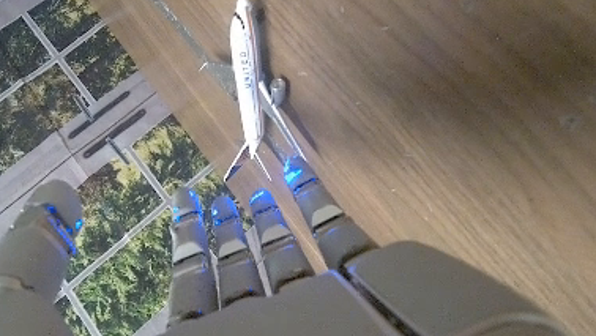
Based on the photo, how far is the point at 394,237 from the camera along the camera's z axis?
240mm

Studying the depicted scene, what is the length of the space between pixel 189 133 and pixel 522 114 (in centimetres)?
48.9

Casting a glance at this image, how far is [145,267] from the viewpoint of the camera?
1.600ft

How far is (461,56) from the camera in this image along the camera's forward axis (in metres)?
0.140

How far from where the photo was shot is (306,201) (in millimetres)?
138

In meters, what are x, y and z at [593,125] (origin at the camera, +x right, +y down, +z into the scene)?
(0.082, -0.010, 0.122)

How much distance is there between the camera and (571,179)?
135mm

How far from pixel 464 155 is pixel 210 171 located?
451 millimetres

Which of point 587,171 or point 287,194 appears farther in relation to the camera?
point 287,194

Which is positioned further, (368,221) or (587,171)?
(368,221)

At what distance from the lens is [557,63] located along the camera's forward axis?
0.120 meters

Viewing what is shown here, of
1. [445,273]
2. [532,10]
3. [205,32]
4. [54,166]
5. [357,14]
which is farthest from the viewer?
[54,166]

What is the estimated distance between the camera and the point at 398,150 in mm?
192

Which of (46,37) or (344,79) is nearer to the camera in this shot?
(344,79)

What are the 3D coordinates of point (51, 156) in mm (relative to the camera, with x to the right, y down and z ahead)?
(-402, -19, 515)

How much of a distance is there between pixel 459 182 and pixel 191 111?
14.69 inches

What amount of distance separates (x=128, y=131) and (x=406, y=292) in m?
0.576

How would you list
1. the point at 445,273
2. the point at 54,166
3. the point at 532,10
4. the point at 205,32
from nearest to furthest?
the point at 445,273 → the point at 532,10 → the point at 205,32 → the point at 54,166

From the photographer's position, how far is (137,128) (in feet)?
1.838

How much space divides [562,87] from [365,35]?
0.073 metres

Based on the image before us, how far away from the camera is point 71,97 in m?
0.558

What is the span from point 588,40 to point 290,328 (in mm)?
105

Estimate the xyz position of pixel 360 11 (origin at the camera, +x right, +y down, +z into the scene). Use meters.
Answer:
(0.023, -0.059, 0.163)
